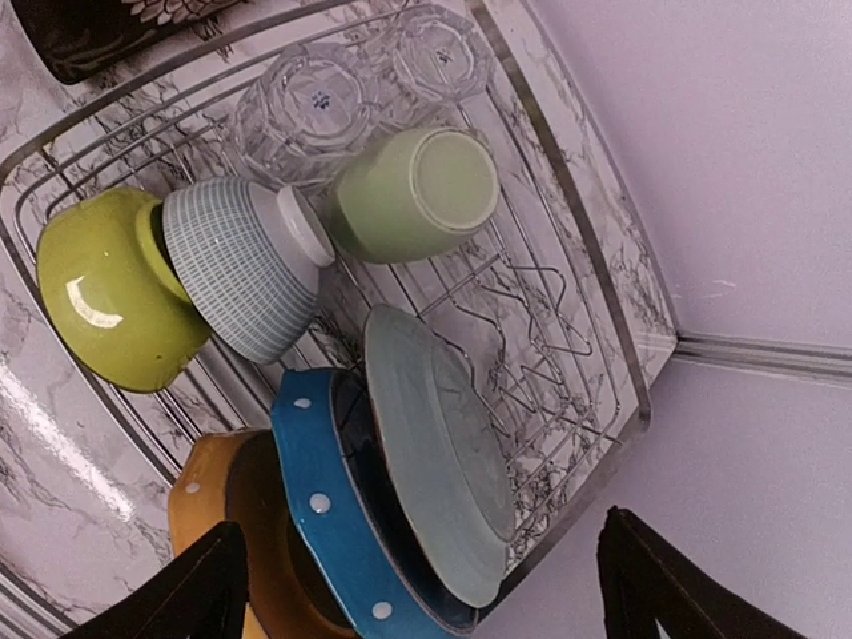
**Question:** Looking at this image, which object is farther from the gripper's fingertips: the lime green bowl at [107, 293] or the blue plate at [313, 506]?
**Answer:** the lime green bowl

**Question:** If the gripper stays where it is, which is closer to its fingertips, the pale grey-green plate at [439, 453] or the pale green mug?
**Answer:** the pale grey-green plate

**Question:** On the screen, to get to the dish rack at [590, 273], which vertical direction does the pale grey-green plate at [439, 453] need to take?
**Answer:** up

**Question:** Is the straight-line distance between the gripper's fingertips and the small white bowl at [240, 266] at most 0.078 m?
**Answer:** no

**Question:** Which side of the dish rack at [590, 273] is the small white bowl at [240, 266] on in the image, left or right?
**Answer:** left

